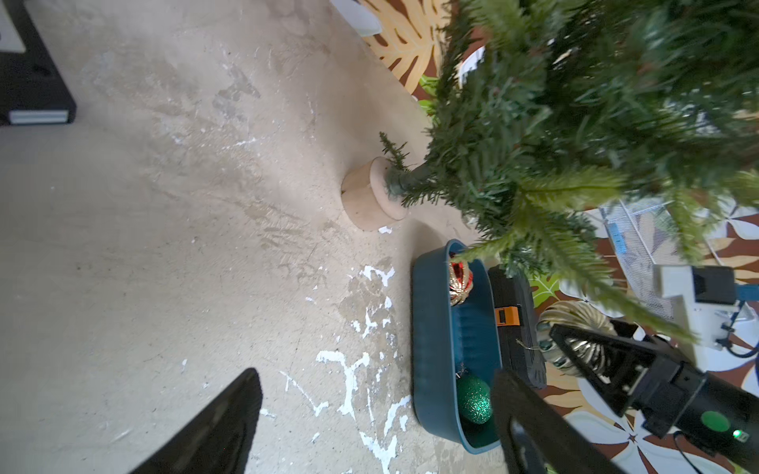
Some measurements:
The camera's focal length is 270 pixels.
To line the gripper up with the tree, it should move 12.2 cm right and 8.2 cm up.
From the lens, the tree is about 14.1 cm away.
